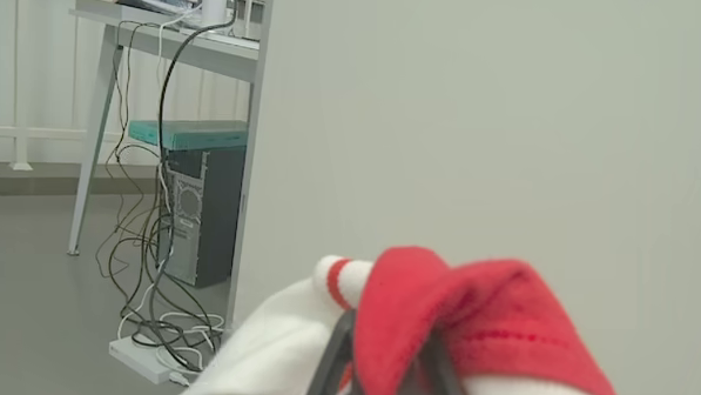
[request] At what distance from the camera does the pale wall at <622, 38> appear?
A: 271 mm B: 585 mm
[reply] B
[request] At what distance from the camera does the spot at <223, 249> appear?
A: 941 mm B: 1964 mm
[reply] B
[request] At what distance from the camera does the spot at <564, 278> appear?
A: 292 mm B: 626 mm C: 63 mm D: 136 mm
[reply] B
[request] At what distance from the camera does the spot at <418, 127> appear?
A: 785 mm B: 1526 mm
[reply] A
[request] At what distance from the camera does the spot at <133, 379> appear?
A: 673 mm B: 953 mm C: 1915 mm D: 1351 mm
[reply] D
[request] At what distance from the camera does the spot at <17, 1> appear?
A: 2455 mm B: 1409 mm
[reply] A
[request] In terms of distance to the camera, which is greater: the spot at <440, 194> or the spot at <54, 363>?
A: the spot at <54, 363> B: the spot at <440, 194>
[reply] A
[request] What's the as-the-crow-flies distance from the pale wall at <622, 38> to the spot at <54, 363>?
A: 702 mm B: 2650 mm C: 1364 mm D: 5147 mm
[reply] C
